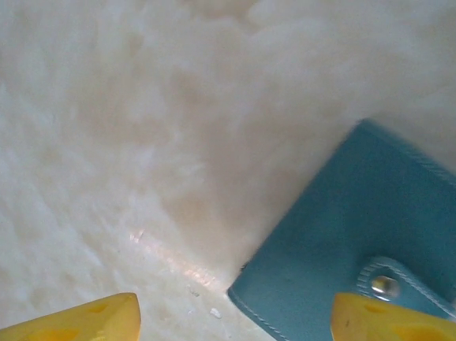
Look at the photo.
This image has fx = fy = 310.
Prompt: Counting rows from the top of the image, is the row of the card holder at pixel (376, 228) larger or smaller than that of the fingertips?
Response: smaller

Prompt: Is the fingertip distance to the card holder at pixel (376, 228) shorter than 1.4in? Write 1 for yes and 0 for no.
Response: 0

